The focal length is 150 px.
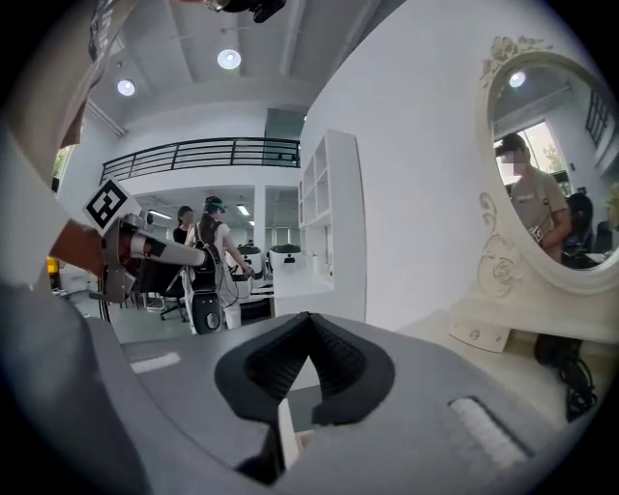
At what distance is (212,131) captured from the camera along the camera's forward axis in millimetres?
2523

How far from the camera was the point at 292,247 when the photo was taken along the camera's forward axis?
2.189 metres

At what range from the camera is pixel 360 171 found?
3.089 feet

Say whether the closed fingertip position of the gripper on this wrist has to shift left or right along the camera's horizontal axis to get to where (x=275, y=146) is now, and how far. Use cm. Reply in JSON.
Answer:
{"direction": "left", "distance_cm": 77.6}

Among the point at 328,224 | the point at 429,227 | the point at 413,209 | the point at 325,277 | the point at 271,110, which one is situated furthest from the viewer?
the point at 271,110

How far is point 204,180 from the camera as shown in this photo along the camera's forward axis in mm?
2429

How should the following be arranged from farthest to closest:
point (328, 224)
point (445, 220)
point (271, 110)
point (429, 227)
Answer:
point (271, 110)
point (328, 224)
point (429, 227)
point (445, 220)

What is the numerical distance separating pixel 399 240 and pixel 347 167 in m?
0.599

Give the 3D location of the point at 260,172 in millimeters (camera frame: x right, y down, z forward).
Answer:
(-991, -1472, 2725)

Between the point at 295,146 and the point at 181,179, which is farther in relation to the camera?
the point at 295,146

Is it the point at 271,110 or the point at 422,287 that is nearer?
the point at 422,287

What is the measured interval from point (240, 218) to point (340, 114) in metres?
4.533

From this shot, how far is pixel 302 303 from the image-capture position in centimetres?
81.2

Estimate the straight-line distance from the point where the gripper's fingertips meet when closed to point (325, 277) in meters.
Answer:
1.138

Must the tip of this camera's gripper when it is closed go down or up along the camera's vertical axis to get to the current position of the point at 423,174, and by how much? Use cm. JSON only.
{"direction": "up", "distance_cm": 35.0}

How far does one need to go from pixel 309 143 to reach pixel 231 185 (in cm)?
166.2

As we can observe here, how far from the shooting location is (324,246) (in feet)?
5.092

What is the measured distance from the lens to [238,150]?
2.711m

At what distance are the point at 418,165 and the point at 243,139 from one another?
3.571 m

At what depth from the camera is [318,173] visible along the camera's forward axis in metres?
1.135

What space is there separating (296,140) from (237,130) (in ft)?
4.688

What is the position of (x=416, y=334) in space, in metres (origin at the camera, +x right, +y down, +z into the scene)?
(0.320, 0.270, 0.340)

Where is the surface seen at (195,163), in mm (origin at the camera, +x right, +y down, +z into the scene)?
(-2437, -1741, 2444)

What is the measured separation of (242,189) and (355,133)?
269.2cm

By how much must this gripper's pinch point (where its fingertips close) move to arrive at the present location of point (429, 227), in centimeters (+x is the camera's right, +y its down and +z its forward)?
(49.1, -12.2, 38.4)

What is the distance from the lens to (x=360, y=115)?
84.6 cm

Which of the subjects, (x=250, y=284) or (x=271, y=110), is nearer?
(x=250, y=284)
